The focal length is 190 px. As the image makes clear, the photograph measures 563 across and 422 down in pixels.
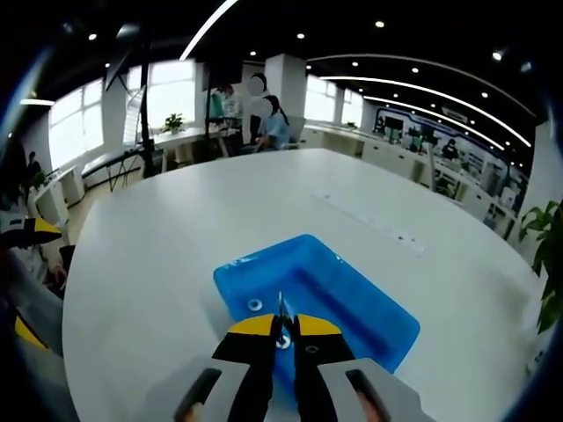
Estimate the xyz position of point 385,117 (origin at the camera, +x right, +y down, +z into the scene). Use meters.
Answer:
(2.602, -2.721, 3.651)

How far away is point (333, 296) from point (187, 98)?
4496 millimetres

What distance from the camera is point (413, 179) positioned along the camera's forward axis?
2.009 metres

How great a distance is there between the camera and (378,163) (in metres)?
2.157

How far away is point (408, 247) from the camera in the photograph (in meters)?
0.297

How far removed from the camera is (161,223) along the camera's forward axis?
0.308 metres

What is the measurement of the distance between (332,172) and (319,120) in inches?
201.09

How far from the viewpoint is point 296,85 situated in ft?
10.055

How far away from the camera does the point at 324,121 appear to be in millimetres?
4881

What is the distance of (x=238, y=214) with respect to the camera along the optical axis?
353 mm

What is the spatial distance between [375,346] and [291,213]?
28.0cm

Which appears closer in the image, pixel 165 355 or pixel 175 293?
pixel 165 355

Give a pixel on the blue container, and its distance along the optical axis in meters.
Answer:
[351,302], 0.181 meters

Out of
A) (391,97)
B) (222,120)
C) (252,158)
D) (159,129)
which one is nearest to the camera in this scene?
(252,158)

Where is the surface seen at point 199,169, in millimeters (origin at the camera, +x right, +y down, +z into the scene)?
(-299, -195, 595)

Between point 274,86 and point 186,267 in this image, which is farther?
point 274,86

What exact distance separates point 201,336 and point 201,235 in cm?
17.7

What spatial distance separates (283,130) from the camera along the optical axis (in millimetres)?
1887
